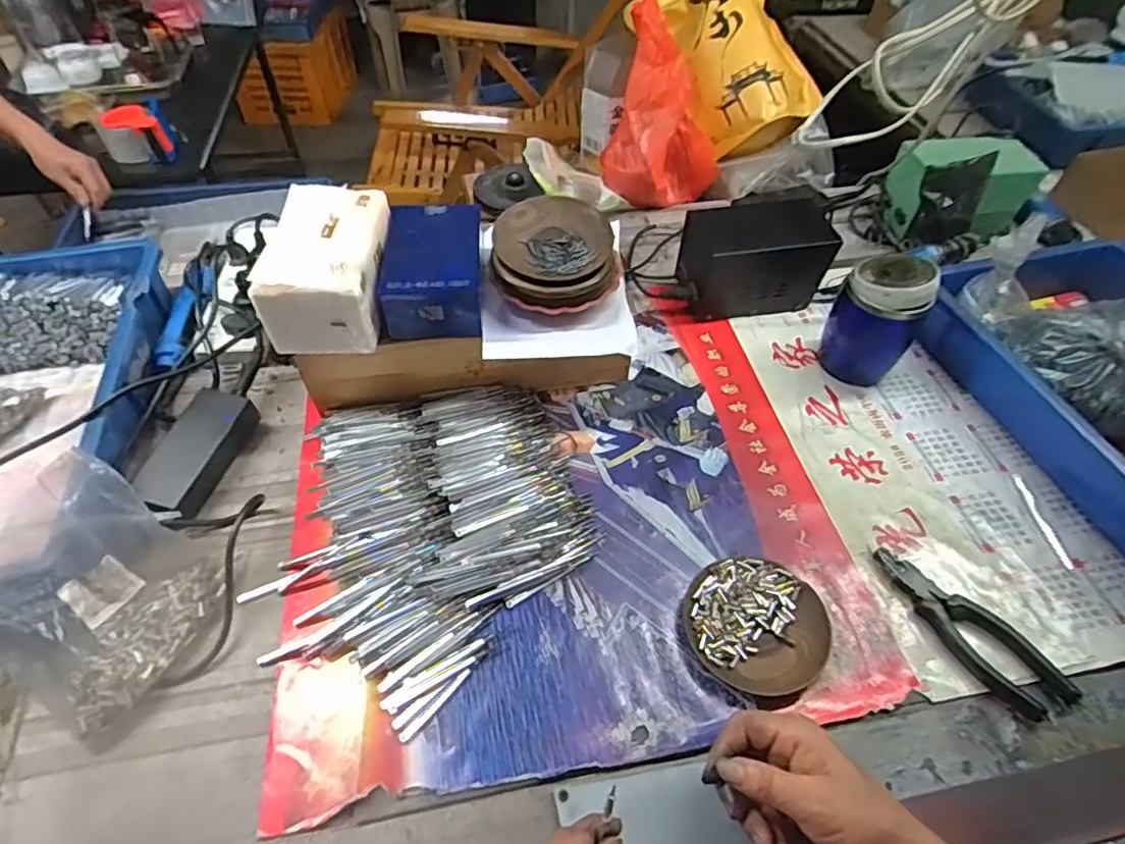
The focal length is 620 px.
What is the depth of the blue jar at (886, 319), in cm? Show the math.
Edges: (909, 252), (844, 382)
Physical size across the view ≈ 16.0 cm
Size in pixels = √((909 - 844)² + (382 - 252)²) = 145 px
Distance from the camera = focal length · physical size / size in pixels = 620 · 16.0 / 145 = 68.4 cm
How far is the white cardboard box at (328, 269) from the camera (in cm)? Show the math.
Edges: (319, 185), (319, 354)
Physical size across the view ≈ 16.2 cm
Size in pixels = 354 - 185 = 169 px
Distance from the camera = focal length · physical size / size in pixels = 620 · 16.2 / 169 = 59.4 cm
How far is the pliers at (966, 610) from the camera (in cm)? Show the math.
Edges: (873, 550), (1047, 715)
Physical size across the view ≈ 20.1 cm
Size in pixels = √((1047 - 873)² + (715 - 550)²) = 240 px
Distance from the camera = focal length · physical size / size in pixels = 620 · 20.1 / 240 = 51.9 cm
